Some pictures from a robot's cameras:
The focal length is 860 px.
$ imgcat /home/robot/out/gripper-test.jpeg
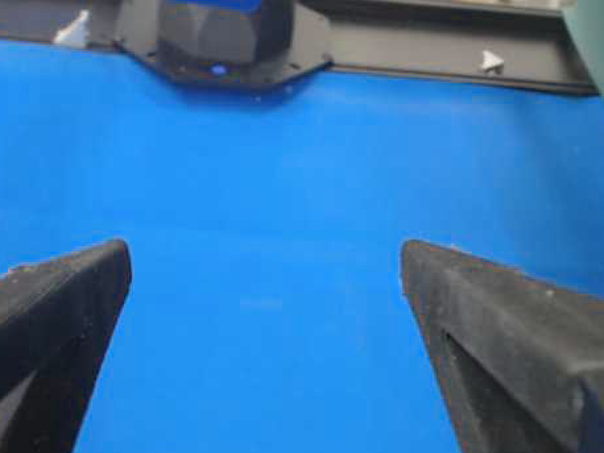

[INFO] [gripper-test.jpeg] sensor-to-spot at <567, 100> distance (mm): 806
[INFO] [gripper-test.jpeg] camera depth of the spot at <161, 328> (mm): 524
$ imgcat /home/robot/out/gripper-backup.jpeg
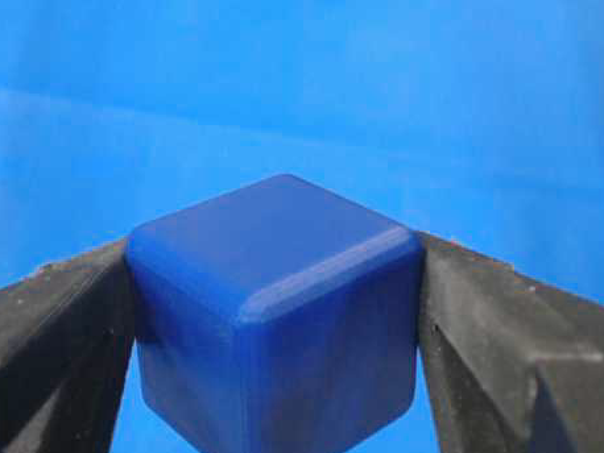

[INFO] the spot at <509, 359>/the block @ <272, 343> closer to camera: spot at <509, 359>
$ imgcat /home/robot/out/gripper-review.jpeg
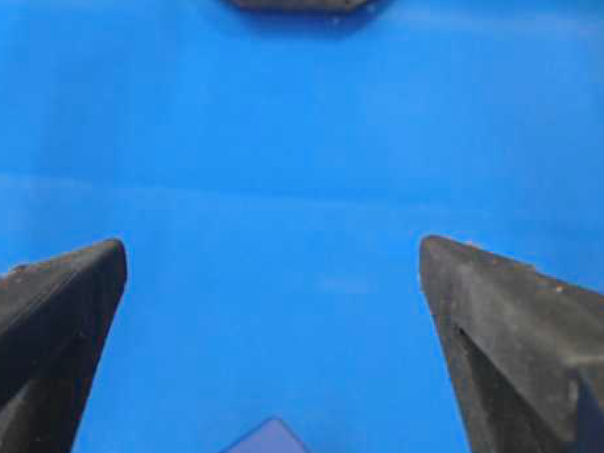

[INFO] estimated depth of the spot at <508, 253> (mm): 519
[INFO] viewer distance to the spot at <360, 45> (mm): 639
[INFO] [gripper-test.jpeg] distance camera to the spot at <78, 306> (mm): 127
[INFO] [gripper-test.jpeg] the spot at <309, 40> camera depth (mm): 800
